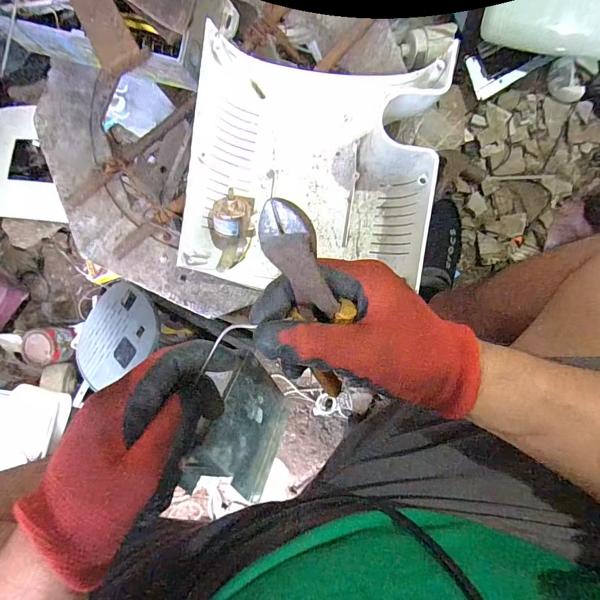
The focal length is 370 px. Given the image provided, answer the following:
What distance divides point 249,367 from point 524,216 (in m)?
0.618

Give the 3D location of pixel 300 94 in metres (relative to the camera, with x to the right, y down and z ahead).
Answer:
(0.001, -0.209, 0.381)

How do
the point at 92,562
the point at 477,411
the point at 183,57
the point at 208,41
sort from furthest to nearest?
the point at 183,57, the point at 208,41, the point at 477,411, the point at 92,562

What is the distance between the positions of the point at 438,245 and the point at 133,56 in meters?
0.520

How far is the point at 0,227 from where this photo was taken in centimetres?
81.5

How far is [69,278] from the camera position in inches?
31.44

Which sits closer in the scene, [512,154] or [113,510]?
[113,510]

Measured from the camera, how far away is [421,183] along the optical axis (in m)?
0.317

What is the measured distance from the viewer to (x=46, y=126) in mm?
417

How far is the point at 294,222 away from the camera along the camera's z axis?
195 millimetres

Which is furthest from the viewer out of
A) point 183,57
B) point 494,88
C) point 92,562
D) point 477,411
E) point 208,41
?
point 494,88

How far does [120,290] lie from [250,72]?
42.1cm

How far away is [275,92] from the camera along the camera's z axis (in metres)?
0.379

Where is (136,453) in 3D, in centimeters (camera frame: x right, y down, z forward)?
(-9.1, 8.5, 20.6)

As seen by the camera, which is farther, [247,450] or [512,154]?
[512,154]

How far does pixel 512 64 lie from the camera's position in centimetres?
64.6

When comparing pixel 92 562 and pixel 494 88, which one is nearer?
pixel 92 562

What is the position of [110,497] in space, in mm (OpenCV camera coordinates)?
(-99, 103, 195)

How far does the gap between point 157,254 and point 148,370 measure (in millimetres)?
208

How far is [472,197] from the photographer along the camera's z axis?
70.5 cm

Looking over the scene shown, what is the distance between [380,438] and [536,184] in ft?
1.972

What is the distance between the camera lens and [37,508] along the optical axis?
0.635 feet

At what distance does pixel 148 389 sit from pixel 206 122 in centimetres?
23.7
